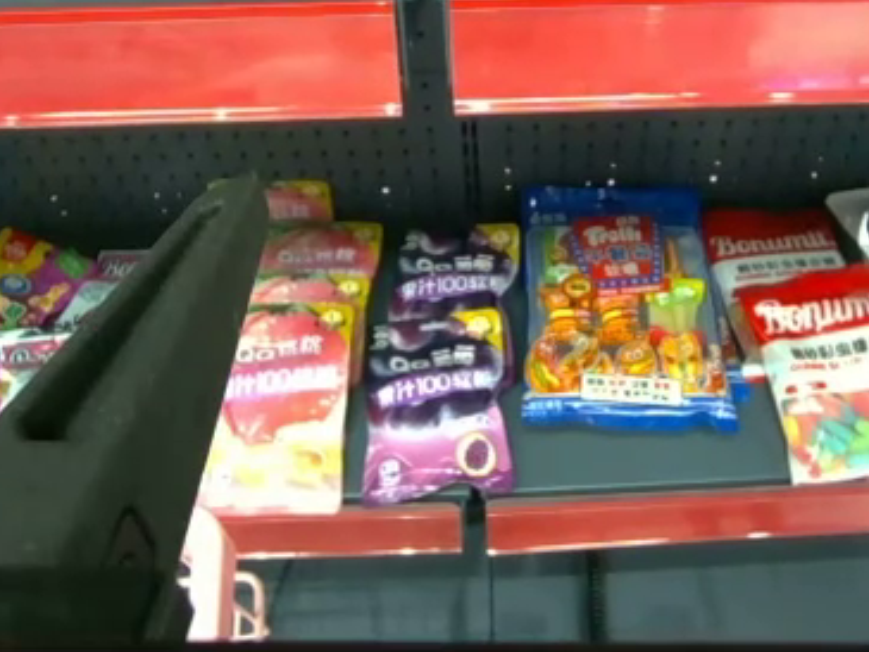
Q: I'd like to know the width of the snack bags at (624, 310).
A: Approximately 16.0 cm
Q: How far away does the snack bags at (624, 310) sit from the point where this was shot?
A: Approximately 63.1 cm
